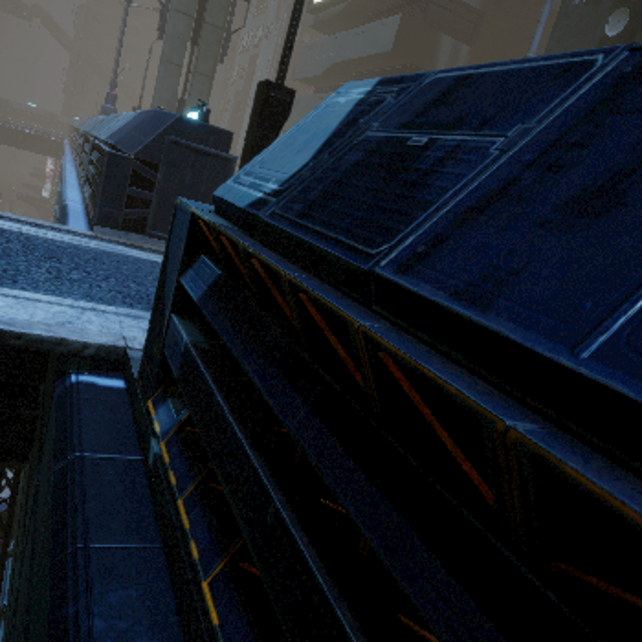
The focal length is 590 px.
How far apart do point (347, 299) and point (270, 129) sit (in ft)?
32.0

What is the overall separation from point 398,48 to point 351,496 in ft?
90.5

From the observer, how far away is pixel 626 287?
3.07 feet

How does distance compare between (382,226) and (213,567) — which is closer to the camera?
(382,226)

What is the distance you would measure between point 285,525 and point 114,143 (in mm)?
9375

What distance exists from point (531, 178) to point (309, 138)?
160cm

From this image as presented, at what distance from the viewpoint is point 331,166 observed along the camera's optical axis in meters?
2.28

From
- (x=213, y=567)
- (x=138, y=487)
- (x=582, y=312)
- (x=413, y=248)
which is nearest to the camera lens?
(x=582, y=312)

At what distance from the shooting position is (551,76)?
5.63 ft

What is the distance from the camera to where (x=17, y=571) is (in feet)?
16.6

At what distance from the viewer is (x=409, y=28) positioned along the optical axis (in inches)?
1016

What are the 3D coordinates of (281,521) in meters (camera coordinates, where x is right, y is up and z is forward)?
(-0.10, -0.53, 1.50)

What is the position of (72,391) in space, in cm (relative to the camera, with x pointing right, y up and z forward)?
(-157, -46, 370)

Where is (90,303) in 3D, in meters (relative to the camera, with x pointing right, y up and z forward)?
(-1.98, 0.14, 5.11)

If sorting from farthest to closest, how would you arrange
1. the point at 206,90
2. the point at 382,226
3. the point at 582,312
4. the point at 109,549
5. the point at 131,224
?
the point at 206,90
the point at 131,224
the point at 109,549
the point at 382,226
the point at 582,312

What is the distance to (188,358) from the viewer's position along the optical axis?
2.66 m

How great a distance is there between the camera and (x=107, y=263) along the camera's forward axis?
692cm

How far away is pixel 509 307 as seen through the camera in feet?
3.49

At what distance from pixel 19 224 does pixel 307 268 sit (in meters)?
7.17

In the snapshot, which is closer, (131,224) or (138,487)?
(138,487)

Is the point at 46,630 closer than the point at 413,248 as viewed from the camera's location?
No

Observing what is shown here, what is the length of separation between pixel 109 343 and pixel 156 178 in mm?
6044

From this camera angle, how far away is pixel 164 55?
23490 millimetres
